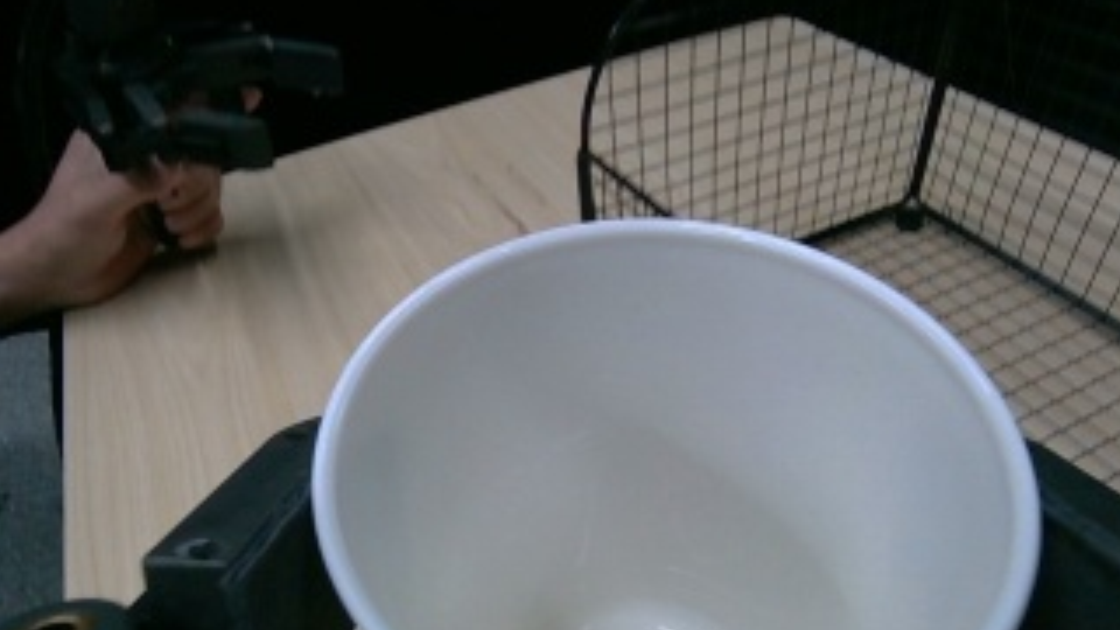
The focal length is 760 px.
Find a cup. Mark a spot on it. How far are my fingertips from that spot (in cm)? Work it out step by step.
Where the fingertips would meet: pixel (629, 443), depth ≈ 11.2 cm
Cup: pixel (677, 505), depth ≈ 11.7 cm
Ahead = object depth − fingertip depth = 11.7 − 11.2 = 0.5 cm
Right of the fingertips ≈ 0.8 cm
Down from the fingertips ≈ 1.0 cm
Straight-line distance = √(ahead² + right² + down²) = √(0.5² + 0.8² + 1.0²) = 1.4 cm
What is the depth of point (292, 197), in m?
0.52
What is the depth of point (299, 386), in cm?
38.0
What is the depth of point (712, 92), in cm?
56.8
